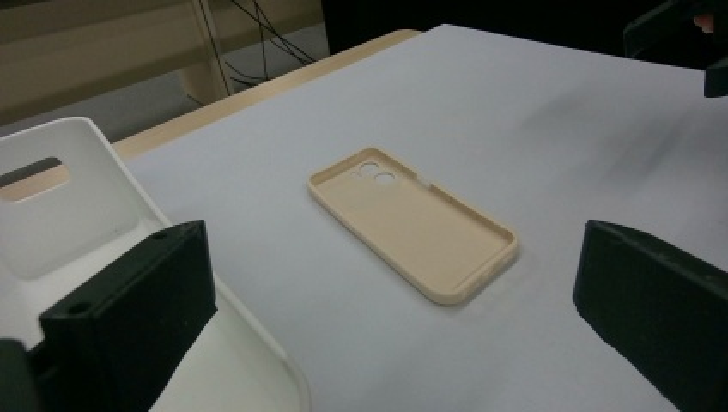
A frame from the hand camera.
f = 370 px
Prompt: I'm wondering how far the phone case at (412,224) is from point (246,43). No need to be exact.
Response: 171 cm

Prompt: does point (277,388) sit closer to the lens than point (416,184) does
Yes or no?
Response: yes

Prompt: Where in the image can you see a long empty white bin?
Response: (78,206)

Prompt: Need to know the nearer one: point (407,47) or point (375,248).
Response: point (375,248)

